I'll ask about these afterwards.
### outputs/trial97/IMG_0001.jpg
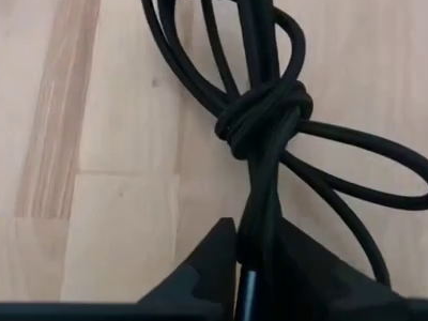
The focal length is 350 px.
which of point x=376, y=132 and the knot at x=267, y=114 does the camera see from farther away Point x=376, y=132 is more distant.
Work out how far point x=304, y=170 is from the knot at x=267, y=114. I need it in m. Around 0.026 metres.
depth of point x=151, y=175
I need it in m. The depth is 0.150 metres.
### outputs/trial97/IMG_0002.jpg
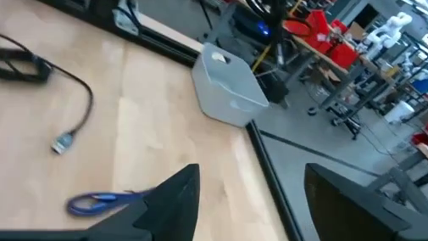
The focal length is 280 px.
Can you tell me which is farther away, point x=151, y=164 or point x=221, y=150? I think point x=221, y=150.
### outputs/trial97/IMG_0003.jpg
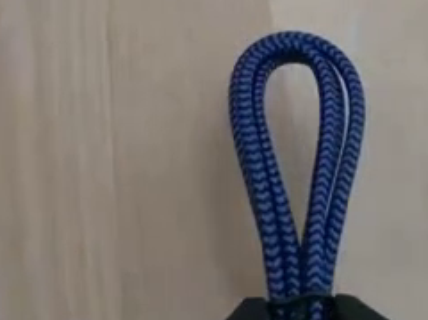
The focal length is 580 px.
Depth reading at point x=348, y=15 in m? 0.176 metres.
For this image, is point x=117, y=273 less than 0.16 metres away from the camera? Yep.
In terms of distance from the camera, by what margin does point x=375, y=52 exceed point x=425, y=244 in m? Approximately 0.029 metres.
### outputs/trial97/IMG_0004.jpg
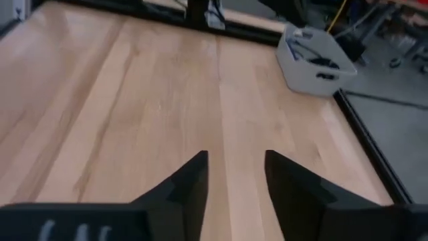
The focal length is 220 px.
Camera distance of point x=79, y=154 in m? About 0.291 metres.
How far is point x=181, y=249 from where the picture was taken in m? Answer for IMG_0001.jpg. I'd estimate 0.140 metres.
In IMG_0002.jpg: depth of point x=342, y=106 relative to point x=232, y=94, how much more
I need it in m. That's about 3.542 metres.
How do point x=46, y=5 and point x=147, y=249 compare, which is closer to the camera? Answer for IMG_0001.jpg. That would be point x=147, y=249.
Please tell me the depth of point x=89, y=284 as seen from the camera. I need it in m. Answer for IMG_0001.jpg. 0.141 metres or so.
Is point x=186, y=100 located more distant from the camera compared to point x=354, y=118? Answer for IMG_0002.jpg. Nope.
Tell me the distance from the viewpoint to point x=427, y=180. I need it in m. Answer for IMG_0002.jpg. Estimated at 2.544 metres.
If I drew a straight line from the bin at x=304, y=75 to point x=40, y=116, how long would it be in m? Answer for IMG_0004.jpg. Looks like 0.494 metres.
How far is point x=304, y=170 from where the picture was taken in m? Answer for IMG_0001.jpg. 0.116 metres from the camera.
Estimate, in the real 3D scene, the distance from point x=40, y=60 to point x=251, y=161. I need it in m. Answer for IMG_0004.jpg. Close to 0.413 metres.
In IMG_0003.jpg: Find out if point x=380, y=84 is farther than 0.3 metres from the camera Nope.
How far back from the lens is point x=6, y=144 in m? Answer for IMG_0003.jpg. I'd estimate 0.138 metres.
